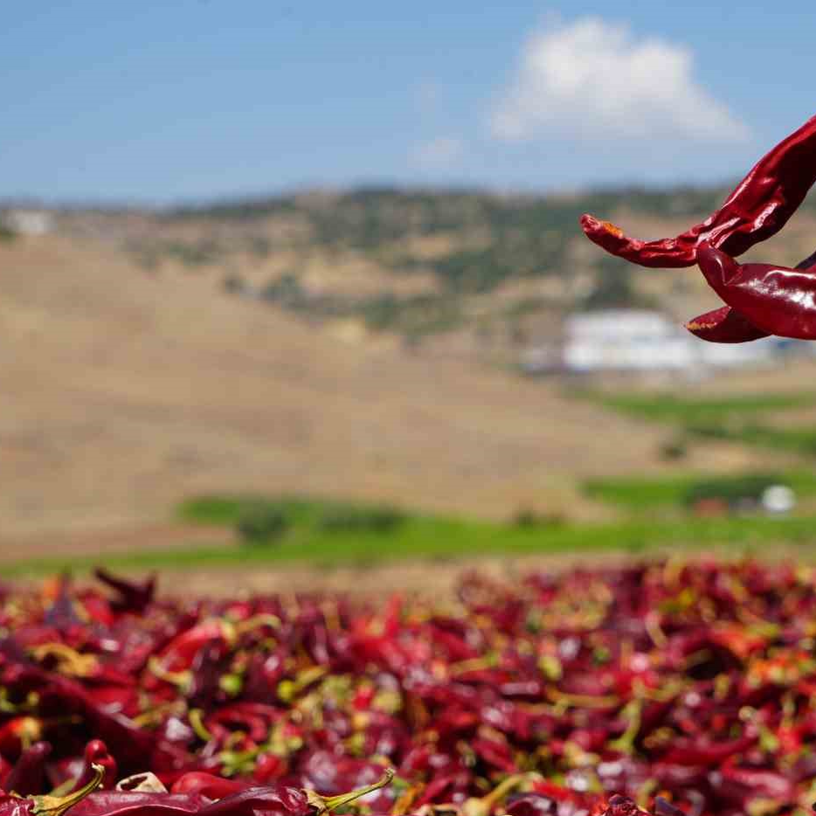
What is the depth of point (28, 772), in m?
2.551
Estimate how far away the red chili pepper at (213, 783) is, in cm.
239.8
